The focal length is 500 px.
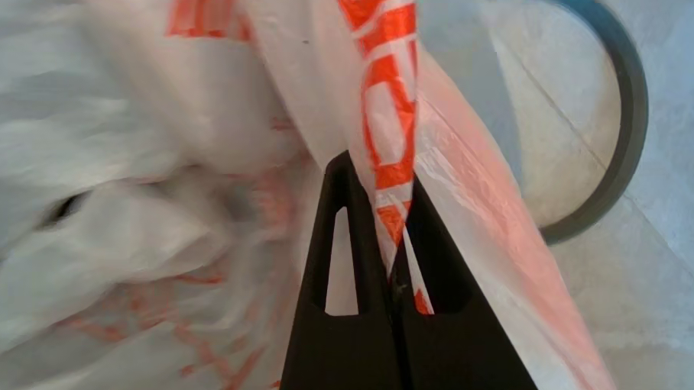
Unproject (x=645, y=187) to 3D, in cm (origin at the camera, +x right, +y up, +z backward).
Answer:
(30.3, 0.8, -51.5)

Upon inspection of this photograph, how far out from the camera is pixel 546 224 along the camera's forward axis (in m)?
0.49

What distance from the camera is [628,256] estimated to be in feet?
1.69

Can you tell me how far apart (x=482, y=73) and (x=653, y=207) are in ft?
0.75

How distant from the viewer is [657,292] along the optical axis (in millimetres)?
523

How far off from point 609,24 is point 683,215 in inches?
8.39

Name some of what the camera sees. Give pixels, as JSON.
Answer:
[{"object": "new bag", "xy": [265, 42]}]

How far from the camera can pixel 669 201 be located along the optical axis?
1.710 feet

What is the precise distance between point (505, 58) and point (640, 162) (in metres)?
0.18

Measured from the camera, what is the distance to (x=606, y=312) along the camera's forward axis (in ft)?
1.69

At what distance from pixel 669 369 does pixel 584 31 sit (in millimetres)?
359

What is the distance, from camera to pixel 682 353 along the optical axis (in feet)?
1.75

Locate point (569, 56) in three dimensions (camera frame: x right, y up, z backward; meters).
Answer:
(0.216, 0.135, -0.490)

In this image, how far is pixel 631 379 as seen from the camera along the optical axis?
523 millimetres

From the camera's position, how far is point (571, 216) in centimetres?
49.8
